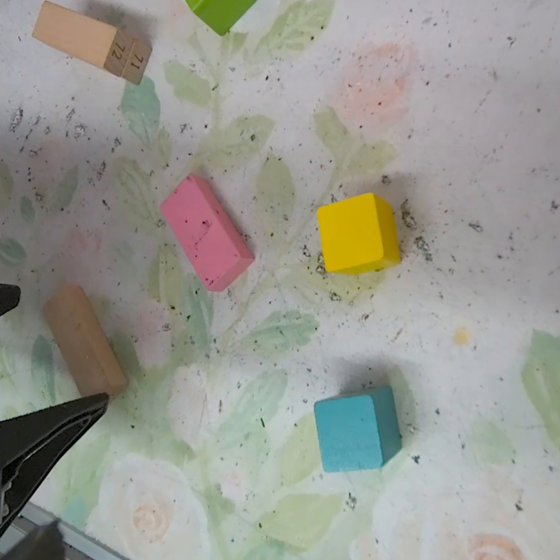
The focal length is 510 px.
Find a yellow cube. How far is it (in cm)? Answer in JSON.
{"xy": [358, 226], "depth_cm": 23.5}
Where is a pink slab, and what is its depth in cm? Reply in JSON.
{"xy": [216, 248], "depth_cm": 28.6}
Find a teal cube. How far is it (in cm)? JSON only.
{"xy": [358, 433], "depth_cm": 22.7}
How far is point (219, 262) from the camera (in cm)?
28.4
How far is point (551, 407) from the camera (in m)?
0.22
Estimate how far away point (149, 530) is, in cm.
30.7
